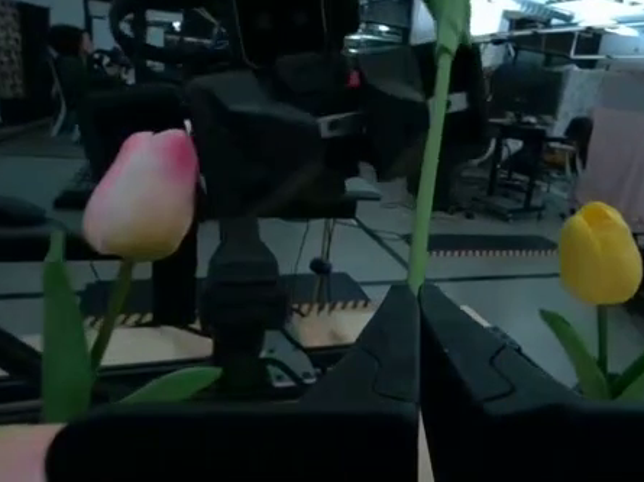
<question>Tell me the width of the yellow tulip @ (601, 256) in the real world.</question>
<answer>34mm.</answer>
